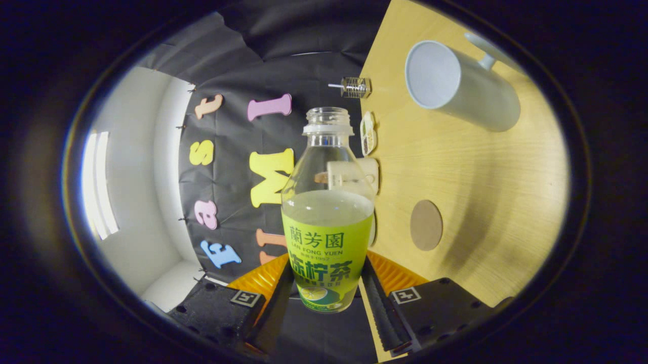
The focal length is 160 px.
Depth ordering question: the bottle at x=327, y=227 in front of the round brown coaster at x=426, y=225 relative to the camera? yes
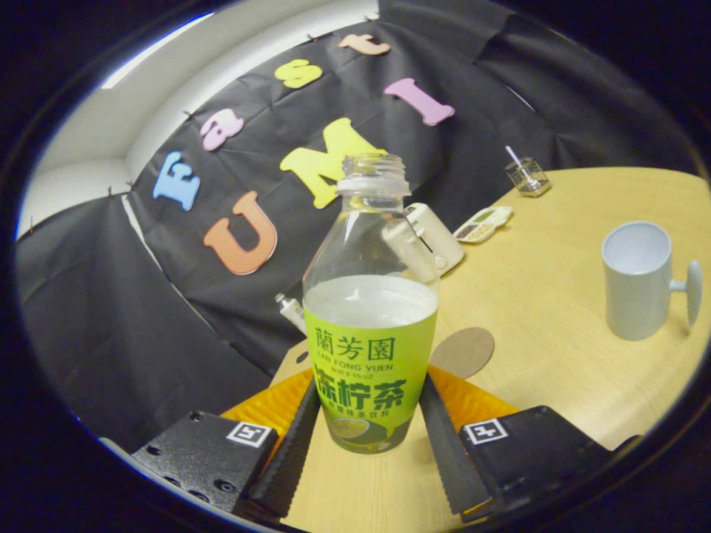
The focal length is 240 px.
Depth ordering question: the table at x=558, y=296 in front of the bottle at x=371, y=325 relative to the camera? no
